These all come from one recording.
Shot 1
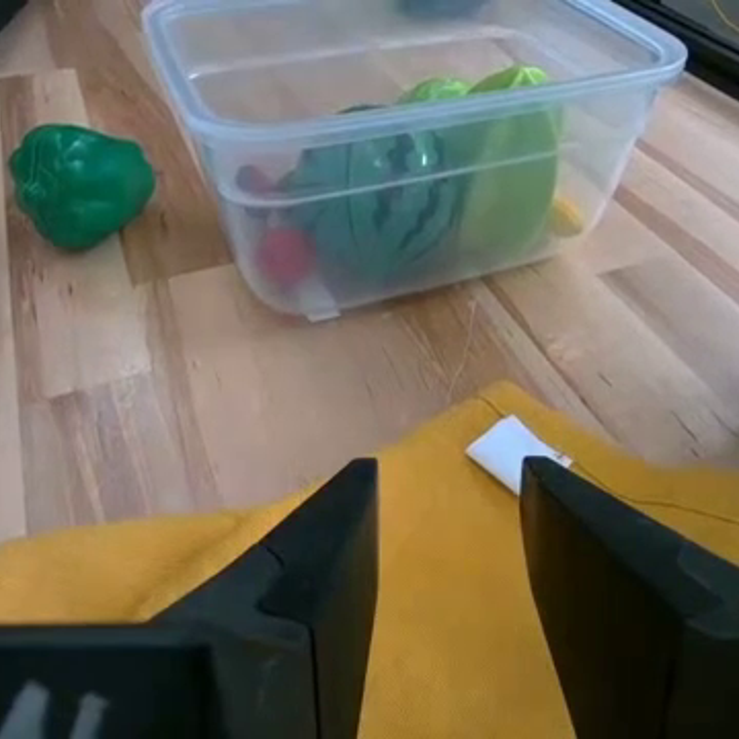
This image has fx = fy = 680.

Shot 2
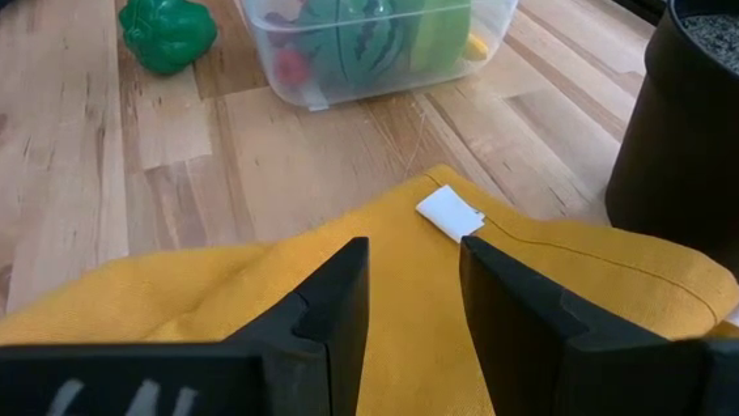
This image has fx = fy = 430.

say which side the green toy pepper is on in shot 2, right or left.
left
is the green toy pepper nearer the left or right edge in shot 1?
left
